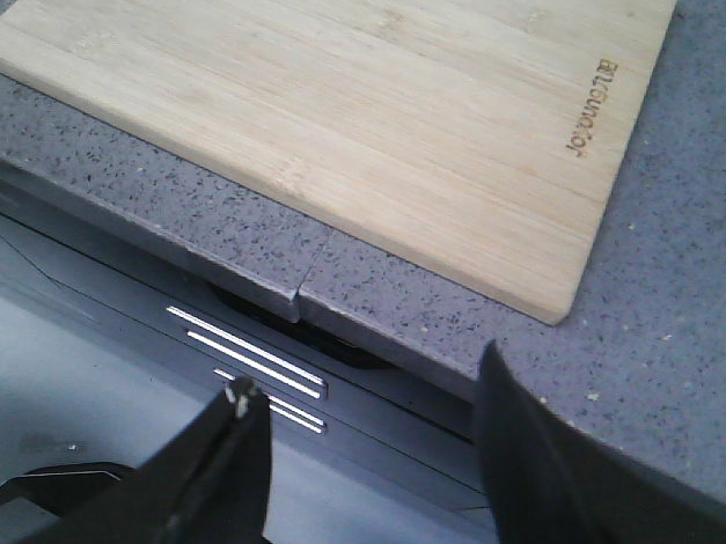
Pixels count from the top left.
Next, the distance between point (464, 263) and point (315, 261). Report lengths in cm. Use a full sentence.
The real-world distance between point (464, 263) and point (315, 261) is approximately 7.1 centimeters.
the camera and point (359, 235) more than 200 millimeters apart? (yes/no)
yes
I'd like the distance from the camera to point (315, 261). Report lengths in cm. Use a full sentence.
The camera sees point (315, 261) at a depth of 27.6 centimeters.
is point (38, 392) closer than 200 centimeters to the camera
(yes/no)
yes
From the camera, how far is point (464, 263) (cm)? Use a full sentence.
From the viewpoint of this photo, point (464, 263) is 26.3 centimeters away.
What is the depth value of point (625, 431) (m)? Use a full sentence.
Looking through the camera, point (625, 431) is about 0.252 meters away.
